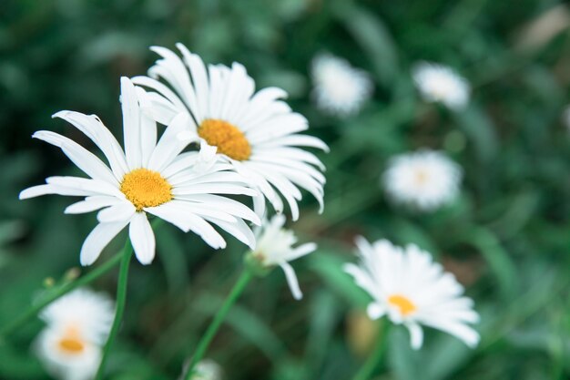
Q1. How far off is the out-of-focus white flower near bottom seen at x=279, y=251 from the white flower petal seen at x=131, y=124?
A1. 7.4 cm

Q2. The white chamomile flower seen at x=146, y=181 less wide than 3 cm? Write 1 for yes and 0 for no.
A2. 0

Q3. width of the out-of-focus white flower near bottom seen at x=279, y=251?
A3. 2.2 cm

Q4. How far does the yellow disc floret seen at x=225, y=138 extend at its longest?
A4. 1.9 cm

